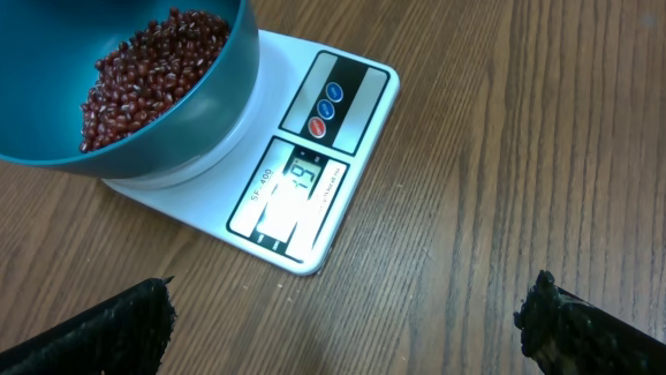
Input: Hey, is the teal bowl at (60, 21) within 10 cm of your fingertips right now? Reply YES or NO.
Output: NO.
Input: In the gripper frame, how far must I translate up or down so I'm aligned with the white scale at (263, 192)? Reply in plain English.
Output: The gripper should go 4.5 cm down.
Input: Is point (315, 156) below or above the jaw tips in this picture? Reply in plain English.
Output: Point (315, 156) appears above the jaw tips in the picture.
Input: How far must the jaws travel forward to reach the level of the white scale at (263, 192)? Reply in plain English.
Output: It's 13.5 cm.
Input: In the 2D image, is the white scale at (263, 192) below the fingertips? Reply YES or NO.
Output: NO.
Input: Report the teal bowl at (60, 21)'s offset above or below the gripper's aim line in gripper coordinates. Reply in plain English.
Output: Move 5.2 cm up.
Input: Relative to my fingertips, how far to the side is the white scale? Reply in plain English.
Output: About 5.8 cm left, I think.
